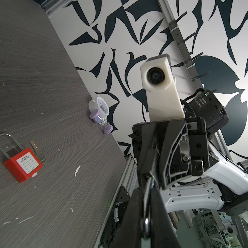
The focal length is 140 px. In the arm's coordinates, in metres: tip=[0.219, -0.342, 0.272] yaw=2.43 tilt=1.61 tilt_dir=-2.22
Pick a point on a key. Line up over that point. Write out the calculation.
Key: pixel (149, 186)
Going straight down, the gripper lands at: (143, 199)
Error right in the image ≈ -0.003 m
Error up in the image ≈ 0.004 m
Image right, in the arm's axes = (cos(yaw), sin(yaw)) = (cos(2.43), sin(2.43)) = (-0.757, 0.653)
Image up, in the arm's axes = (-sin(yaw), cos(yaw)) = (-0.653, -0.757)
Move = error right × image right + error up × image up = -0.003 × (-0.757, 0.653) + 0.004 × (-0.653, -0.757) = (0.000, -0.005) m
Goal = tip + move = (0.219, -0.342) + (0.000, -0.005) = (0.219, -0.347) m
Distance to move = √(0.000² + (-0.005)²) = 0.005 m
Lined up already (within 0.02 m)? 0.005 < 0.02, so yes
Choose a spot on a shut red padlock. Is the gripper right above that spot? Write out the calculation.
Shut red padlock: pixel (24, 163)
Going straight down, the gripper lands at: (143, 199)
Error right in the image ≈ -0.034 m
Error up in the image ≈ 0.141 m
Image right, in the arm's axes = (cos(yaw), sin(yaw)) = (cos(2.43), sin(2.43)) = (-0.757, 0.653)
Image up, in the arm's axes = (-sin(yaw), cos(yaw)) = (-0.653, -0.757)
Move = error right × image right + error up × image up = -0.034 × (-0.757, 0.653) + 0.141 × (-0.653, -0.757) = (-0.066, -0.129) m
Goal = tip + move = (0.219, -0.342) + (-0.066, -0.129) = (0.153, -0.471) m
Distance to move = √((-0.066)² + (-0.129)²) = 0.145 m
Lined up (within 0.02 m)? 0.145 ≥ 0.02, so no
